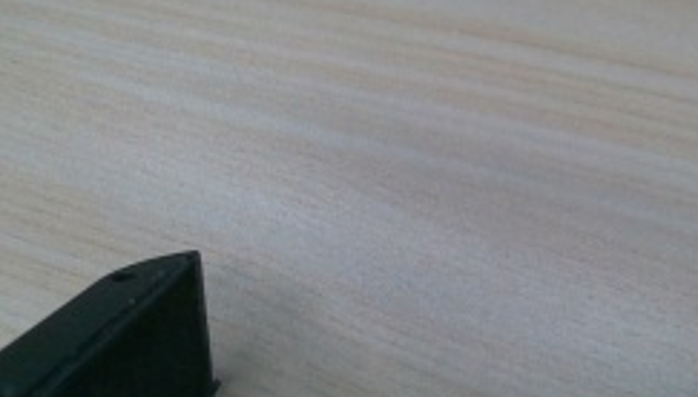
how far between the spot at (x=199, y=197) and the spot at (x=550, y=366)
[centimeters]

approximately 6.9 cm

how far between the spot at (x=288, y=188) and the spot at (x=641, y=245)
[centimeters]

approximately 6.4 cm

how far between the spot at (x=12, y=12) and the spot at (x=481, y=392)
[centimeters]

approximately 12.8 cm

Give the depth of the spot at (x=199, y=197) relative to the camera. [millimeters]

approximately 120 mm

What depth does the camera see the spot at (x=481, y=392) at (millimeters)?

approximately 95 mm

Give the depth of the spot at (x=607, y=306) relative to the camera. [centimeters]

approximately 9.9 cm

